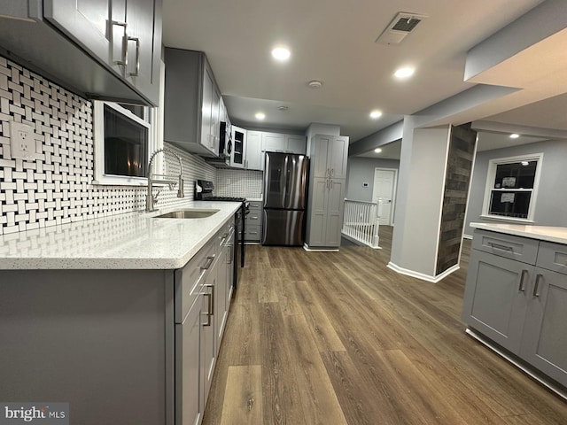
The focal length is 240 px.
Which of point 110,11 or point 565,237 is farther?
point 565,237

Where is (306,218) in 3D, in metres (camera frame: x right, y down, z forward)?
(0.47, 0.11, 4.69)

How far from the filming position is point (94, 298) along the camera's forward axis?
69cm

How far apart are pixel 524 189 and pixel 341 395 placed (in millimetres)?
6333

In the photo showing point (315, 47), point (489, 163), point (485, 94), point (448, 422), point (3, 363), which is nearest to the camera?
point (3, 363)

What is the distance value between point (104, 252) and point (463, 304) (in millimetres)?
2583

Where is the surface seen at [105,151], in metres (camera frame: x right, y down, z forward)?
(-1.03, -0.35, 1.37)

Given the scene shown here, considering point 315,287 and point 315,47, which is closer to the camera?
point 315,47

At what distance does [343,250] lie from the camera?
15.6ft

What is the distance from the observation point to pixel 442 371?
1.57 m

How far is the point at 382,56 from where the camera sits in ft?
6.35

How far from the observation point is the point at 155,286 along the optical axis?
707 mm

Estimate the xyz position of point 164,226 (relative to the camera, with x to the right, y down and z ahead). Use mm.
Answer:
(-611, 70, 1210)

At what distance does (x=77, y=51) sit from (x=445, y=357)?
8.53 ft

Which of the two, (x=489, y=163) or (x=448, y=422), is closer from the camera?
(x=448, y=422)

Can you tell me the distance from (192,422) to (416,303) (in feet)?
7.97

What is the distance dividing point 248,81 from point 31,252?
248 centimetres

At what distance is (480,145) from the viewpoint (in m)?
5.52

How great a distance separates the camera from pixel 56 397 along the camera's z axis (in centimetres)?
69

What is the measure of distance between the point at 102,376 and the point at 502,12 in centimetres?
264

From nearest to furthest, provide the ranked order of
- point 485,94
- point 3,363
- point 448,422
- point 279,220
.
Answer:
point 3,363 → point 448,422 → point 485,94 → point 279,220

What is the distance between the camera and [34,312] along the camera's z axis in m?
0.66

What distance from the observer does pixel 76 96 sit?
1167 mm
